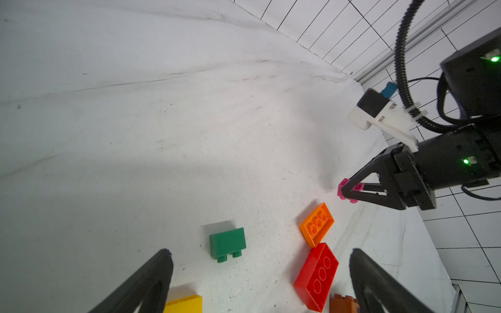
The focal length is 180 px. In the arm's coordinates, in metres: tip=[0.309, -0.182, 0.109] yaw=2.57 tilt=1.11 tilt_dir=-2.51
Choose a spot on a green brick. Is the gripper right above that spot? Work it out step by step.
Green brick: at (226, 241)
Going straight down, the gripper lands at: (199, 260)
Gap right in the picture ≈ 0.018 m
Gap up in the picture ≈ 0.014 m
Picture right, in the arm's axes = (cos(yaw), sin(yaw)) = (cos(2.57), sin(2.57)) = (-0.841, 0.541)
Picture up, in the arm's axes = (-sin(yaw), cos(yaw)) = (-0.541, -0.841)
Move = gap right × picture right + gap up × picture up = 0.018 × (-0.841, 0.541) + 0.014 × (-0.541, -0.841) = (-0.023, -0.002) m
New position = tip + move = (0.309, -0.182) + (-0.023, -0.002) = (0.286, -0.184) m
Distance to move = √((-0.023)² + (-0.002)²) = 0.023 m
Lined up (within 0.02 m)? 0.023 ≥ 0.02, so no
